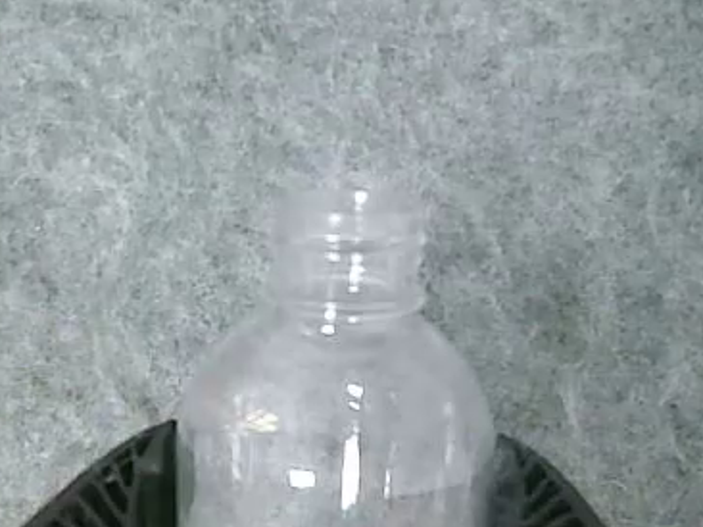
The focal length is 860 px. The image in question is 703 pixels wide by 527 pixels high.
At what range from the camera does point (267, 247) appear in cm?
18.4

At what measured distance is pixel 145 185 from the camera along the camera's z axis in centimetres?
18.6

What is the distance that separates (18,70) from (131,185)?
37 mm

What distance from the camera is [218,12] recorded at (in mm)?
195

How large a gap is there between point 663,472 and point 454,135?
82 mm

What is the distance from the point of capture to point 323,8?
0.196m

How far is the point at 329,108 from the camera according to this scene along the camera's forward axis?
191 mm

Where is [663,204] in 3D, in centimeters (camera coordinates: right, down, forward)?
(6.6, -1.2, 18.9)

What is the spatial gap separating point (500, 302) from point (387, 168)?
3.8cm

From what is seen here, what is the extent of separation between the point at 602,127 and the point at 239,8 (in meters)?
0.084

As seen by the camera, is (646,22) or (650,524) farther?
(646,22)

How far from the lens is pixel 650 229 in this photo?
18.7 centimetres

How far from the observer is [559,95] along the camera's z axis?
19.3cm

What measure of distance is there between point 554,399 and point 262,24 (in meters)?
0.103

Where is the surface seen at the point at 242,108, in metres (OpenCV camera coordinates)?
(-0.024, -0.034, 0.191)

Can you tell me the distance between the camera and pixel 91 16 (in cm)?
19.4

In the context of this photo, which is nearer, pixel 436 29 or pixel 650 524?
pixel 650 524

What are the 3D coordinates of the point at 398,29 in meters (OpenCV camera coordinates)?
(0.010, -0.051, 0.196)

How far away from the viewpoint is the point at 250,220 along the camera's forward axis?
0.609 feet

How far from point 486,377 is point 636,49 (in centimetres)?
8.0
